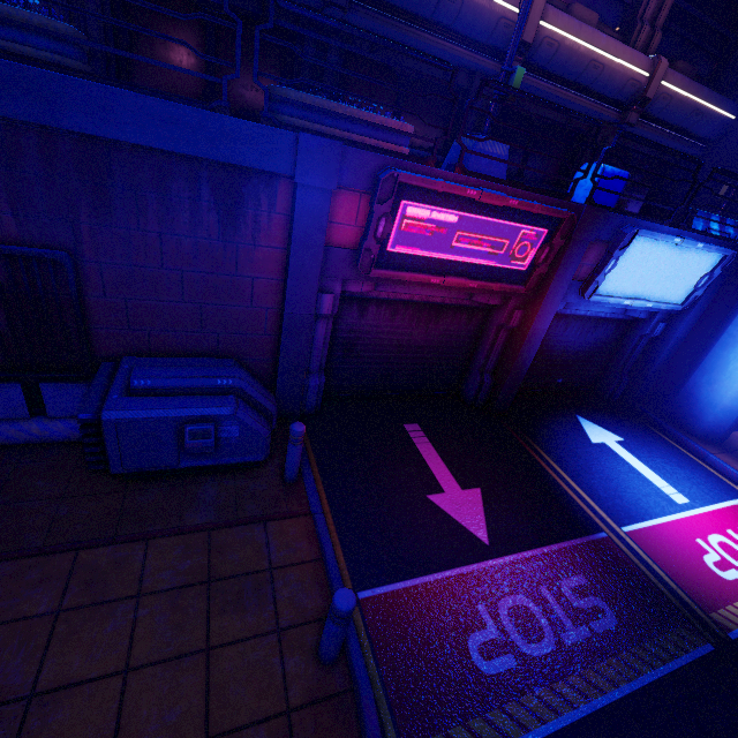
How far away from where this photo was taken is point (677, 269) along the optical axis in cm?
830

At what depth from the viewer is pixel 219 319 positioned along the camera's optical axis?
19.7ft

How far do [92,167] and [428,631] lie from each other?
22.9 feet

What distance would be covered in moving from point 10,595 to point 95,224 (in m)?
4.33

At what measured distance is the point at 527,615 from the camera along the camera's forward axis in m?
4.94

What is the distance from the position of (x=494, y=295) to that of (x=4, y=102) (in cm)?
776

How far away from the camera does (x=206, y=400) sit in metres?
5.07

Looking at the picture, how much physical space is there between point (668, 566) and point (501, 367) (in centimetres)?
466

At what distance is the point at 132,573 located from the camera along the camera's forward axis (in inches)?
165

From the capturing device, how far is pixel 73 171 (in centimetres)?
446

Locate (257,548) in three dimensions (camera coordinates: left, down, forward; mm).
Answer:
(1434, 2310, 4754)

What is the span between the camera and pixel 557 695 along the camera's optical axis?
4.20 metres

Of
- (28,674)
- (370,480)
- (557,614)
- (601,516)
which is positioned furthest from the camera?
(601,516)

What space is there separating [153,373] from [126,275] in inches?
57.9

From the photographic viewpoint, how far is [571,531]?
6.39 m

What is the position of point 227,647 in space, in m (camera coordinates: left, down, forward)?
(1.45, 2.86, 3.79)

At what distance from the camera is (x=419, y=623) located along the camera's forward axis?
180 inches

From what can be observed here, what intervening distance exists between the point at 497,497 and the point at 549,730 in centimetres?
321

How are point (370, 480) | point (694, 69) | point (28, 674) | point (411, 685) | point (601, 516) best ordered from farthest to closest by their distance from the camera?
1. point (694, 69)
2. point (601, 516)
3. point (370, 480)
4. point (411, 685)
5. point (28, 674)

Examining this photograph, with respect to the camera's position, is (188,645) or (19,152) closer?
(188,645)

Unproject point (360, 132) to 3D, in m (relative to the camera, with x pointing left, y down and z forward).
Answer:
(0.13, -3.52, 5.48)

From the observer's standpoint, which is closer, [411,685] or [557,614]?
[411,685]

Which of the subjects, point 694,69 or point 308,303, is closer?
point 308,303
